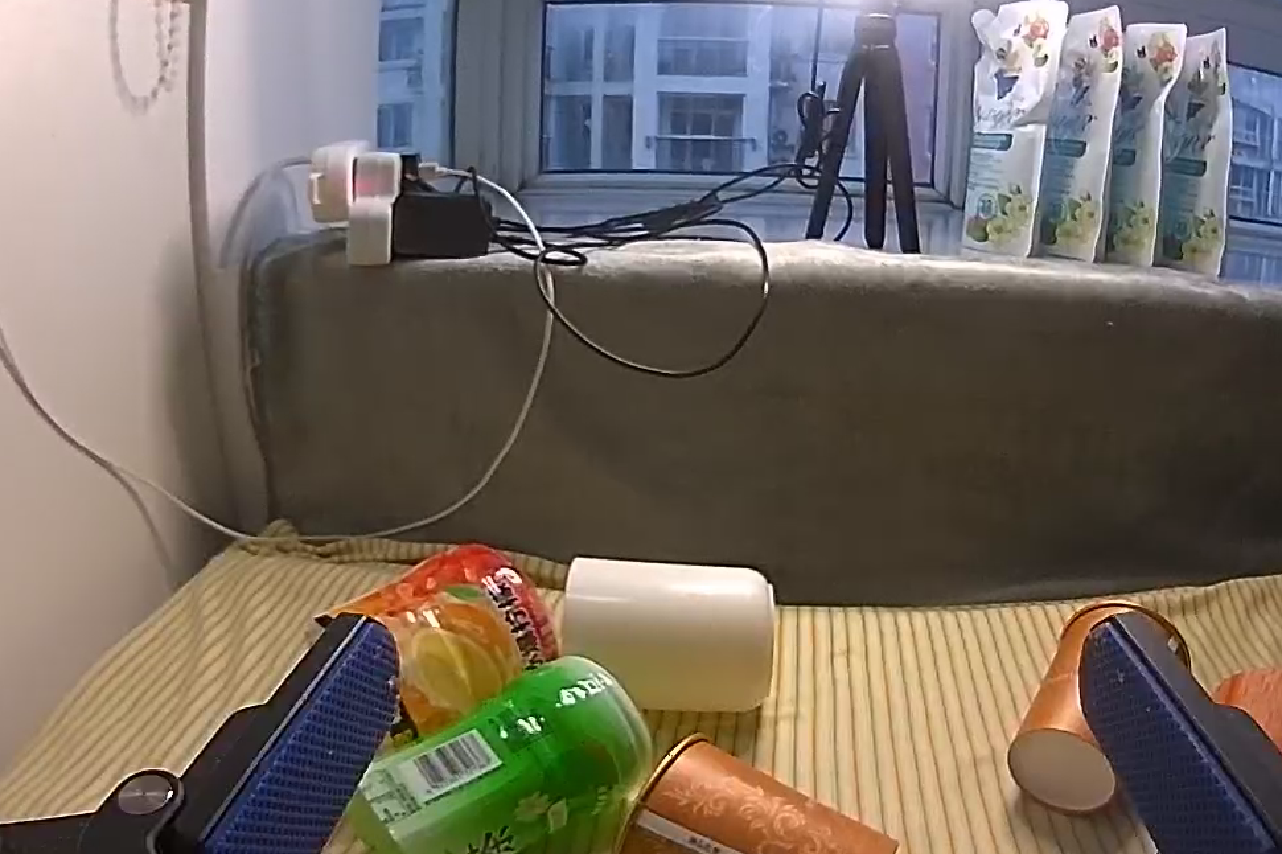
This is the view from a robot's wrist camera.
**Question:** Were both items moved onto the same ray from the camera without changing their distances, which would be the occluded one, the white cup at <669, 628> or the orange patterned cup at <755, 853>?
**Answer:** The white cup.

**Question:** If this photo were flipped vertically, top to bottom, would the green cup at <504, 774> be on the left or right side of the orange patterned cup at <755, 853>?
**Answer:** Left.

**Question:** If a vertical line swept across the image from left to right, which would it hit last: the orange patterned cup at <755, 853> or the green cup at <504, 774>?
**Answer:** The orange patterned cup.

